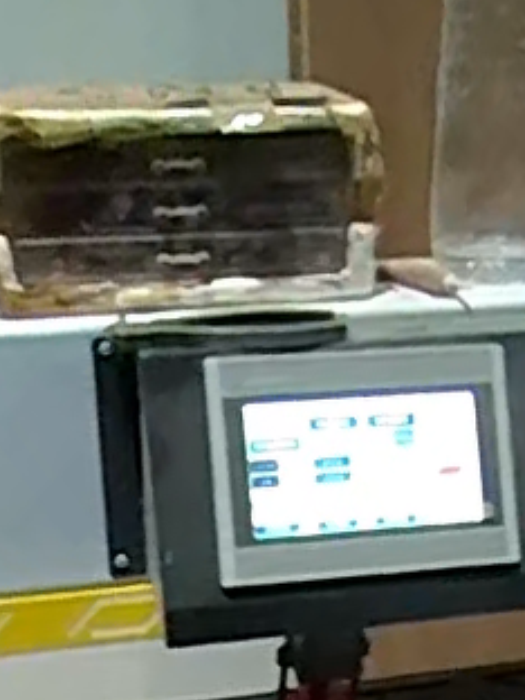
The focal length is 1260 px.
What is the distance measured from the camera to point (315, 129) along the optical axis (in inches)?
33.18

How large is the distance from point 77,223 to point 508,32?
325 mm

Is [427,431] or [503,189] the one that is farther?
[503,189]

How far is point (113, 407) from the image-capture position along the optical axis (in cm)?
86.0

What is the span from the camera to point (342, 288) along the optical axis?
88.8 centimetres

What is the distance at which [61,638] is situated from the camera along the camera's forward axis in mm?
892

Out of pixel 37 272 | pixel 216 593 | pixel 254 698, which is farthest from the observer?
pixel 254 698

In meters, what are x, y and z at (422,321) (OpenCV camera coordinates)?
(0.109, -0.019, 0.861)

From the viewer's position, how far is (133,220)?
0.872 metres

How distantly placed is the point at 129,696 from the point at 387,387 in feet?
1.792

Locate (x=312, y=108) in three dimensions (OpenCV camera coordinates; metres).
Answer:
(0.034, -0.158, 0.859)

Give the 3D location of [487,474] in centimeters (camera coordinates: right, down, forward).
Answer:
(14.9, 8.1, 82.1)

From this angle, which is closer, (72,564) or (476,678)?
(72,564)

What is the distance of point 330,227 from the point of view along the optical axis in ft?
2.894

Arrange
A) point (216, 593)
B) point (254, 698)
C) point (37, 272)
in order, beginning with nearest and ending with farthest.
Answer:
1. point (216, 593)
2. point (37, 272)
3. point (254, 698)

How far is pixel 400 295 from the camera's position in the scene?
906 mm

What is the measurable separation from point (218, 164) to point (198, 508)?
0.231 metres

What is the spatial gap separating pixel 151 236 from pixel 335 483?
0.699ft

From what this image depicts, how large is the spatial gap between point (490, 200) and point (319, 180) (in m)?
0.158

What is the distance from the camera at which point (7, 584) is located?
0.901 metres

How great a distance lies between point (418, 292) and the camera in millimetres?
904

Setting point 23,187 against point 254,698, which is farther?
point 254,698

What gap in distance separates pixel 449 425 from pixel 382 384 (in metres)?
0.052
